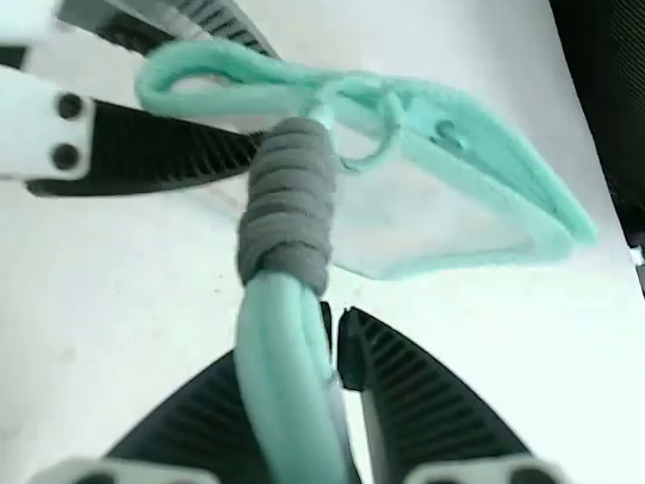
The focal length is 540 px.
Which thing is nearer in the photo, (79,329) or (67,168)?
(67,168)

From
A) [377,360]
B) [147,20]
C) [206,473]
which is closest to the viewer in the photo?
[206,473]

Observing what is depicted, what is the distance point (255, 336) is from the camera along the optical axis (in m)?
0.096

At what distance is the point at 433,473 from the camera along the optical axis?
0.076 metres

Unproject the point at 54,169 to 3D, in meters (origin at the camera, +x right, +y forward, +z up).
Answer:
(-0.070, 0.145, 0.019)

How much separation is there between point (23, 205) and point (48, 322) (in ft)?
0.202

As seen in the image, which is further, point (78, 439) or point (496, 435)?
point (78, 439)

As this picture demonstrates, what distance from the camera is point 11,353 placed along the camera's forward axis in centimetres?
28.3

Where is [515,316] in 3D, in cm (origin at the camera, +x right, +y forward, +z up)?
(14.7, 40.3, -5.7)

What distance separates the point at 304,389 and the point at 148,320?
23.5cm

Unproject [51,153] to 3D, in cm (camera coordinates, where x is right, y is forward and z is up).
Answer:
(-7.0, 14.5, 2.3)

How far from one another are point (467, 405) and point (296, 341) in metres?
0.032

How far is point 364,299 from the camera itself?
1.169 feet

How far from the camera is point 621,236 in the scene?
44.9cm

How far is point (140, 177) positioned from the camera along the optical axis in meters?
0.157

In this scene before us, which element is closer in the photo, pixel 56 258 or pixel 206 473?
pixel 206 473

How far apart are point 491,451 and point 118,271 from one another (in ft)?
0.855

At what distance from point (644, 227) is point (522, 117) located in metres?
0.166

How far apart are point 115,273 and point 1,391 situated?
0.078 metres

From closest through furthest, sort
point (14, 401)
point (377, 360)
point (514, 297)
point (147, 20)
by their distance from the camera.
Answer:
point (377, 360) < point (147, 20) < point (14, 401) < point (514, 297)

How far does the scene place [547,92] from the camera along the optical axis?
42.2cm

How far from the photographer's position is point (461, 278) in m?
0.386

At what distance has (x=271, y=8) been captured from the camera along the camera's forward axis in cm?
33.8
